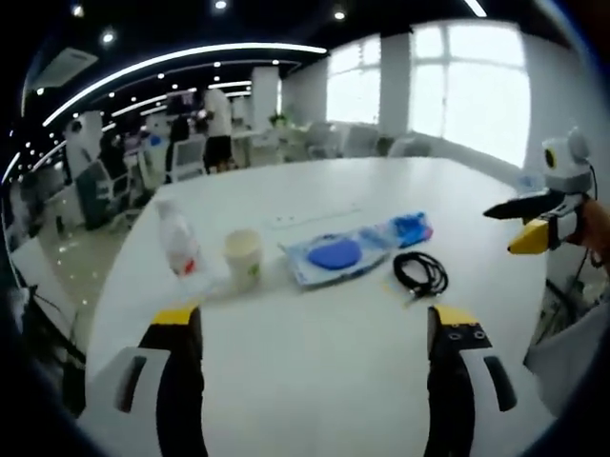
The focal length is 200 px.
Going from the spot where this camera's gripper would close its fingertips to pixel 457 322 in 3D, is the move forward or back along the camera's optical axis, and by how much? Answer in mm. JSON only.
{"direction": "back", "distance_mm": 48}

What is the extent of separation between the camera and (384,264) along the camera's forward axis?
37.2 cm

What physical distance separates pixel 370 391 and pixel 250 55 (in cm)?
571.3

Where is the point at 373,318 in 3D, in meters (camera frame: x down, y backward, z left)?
(0.140, -0.266, -0.090)

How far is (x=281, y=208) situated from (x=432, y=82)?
2678 mm

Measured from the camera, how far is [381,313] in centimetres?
27.3

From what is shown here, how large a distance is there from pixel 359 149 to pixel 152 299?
2.52 meters

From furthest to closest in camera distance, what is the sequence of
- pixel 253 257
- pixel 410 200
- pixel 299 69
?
pixel 299 69 → pixel 410 200 → pixel 253 257

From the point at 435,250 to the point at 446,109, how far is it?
2.41 m

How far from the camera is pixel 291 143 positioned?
10.378ft

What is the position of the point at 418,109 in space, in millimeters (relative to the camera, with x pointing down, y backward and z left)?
(-1540, -2147, -1441)

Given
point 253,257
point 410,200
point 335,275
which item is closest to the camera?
point 253,257

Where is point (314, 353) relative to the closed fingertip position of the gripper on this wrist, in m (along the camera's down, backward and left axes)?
(0.115, -0.095, -0.005)

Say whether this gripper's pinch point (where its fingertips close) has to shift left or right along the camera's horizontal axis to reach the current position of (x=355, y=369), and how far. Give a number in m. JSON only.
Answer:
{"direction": "right", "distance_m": 0.056}

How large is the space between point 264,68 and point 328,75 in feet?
6.64

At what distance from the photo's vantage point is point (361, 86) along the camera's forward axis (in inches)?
115.88

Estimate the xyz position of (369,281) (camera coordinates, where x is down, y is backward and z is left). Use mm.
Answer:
(101, -334, -99)

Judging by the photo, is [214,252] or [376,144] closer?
[214,252]

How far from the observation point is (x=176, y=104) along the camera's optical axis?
2055 mm

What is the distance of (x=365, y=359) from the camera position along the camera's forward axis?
0.685ft

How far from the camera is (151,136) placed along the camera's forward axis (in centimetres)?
338.7

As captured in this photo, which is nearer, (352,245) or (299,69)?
(352,245)

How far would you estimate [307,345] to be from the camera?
231 mm

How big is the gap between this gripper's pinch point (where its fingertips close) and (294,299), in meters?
0.19

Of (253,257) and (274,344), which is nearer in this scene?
(274,344)

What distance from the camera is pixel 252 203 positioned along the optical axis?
0.60 meters

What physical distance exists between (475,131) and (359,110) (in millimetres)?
2182
